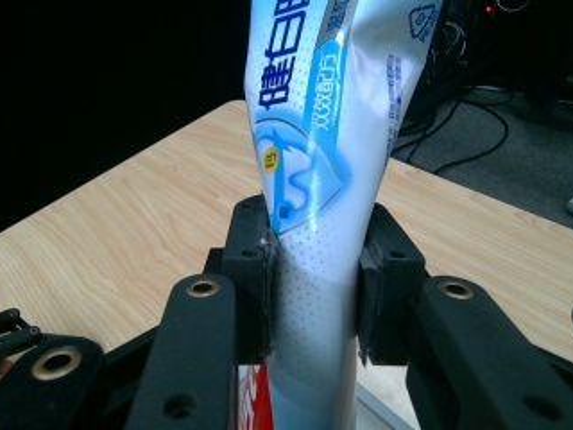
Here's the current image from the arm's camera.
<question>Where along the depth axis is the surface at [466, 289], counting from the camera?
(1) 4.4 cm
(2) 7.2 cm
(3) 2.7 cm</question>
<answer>(2) 7.2 cm</answer>
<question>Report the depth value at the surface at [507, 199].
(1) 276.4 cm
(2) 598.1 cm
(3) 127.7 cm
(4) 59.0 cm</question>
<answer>(3) 127.7 cm</answer>
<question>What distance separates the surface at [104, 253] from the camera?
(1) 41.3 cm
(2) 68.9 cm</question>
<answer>(1) 41.3 cm</answer>
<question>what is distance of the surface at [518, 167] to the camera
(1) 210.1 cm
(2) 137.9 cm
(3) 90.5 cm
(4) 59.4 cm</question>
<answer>(2) 137.9 cm</answer>
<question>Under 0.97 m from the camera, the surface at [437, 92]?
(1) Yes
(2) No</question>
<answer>(2) No</answer>
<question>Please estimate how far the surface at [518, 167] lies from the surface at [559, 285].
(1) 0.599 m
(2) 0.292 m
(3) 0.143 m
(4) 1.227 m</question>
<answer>(4) 1.227 m</answer>
